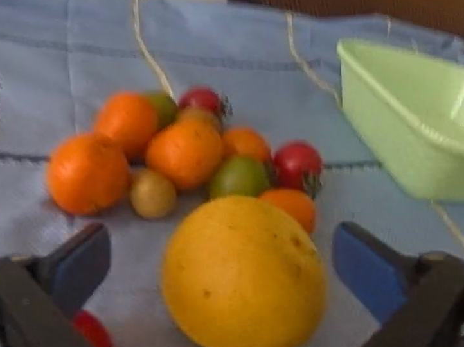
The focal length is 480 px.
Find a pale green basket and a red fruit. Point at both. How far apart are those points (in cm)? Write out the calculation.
Pale green basket: at (440, 106), depth: about 43.4 cm
Red fruit: at (297, 161), depth: about 26.7 cm
Gap across the image: about 17.1 cm
Depth gap = 43.4 - 26.7 = 16.7 cm
Total distance = sqrt(gap across the image^2 + depth gap^2) = sqrt(17.1^2 + 16.7^2) = 23.9 cm
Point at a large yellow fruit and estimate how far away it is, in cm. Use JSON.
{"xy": [243, 285], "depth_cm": 13.5}
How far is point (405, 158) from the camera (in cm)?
30.0
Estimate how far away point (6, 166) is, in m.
0.227
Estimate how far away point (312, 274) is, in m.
0.143
